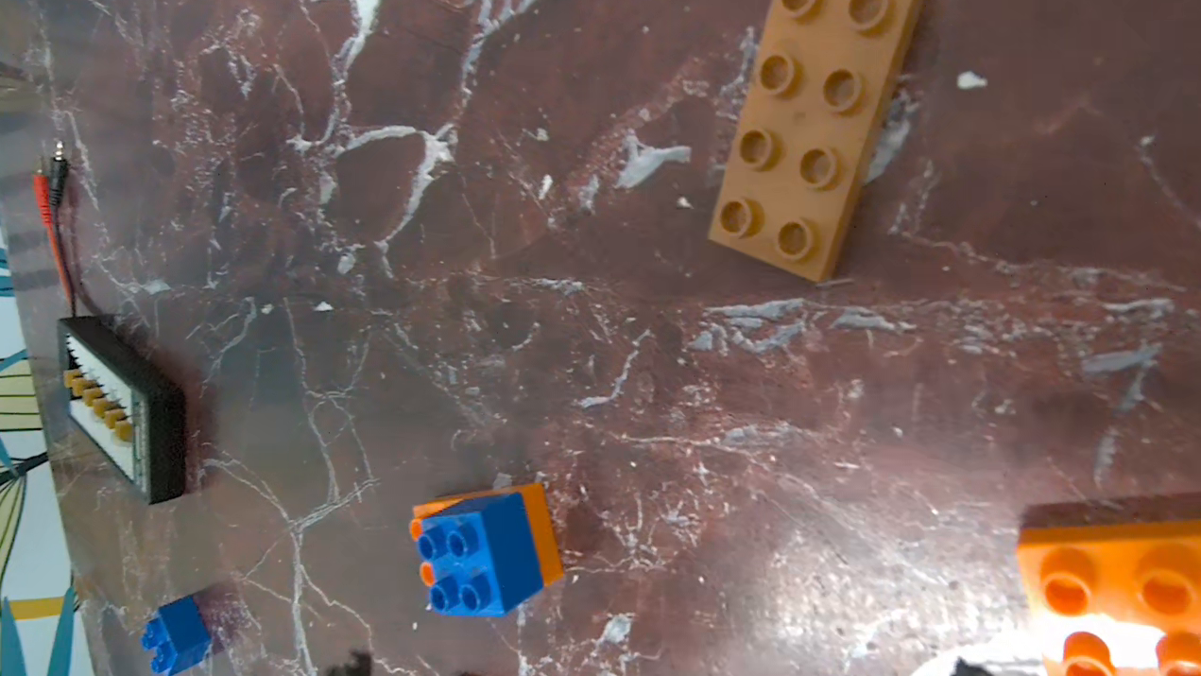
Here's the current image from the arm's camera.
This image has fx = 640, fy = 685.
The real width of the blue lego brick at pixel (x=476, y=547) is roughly 36 mm.
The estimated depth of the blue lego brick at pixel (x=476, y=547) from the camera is 202 mm.
